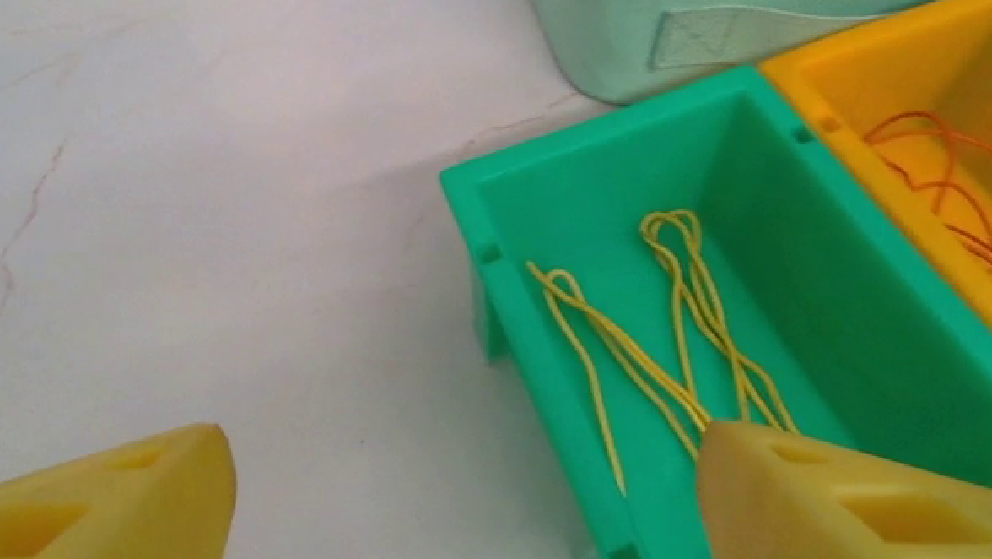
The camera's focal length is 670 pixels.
How far off is the yellow bin at 893,92 from whoever took this picture, in inches? Digits only.
10.5
How far across, left or right, is the yellow bin at 893,92 from the jaws, in inches?
right by 6.9
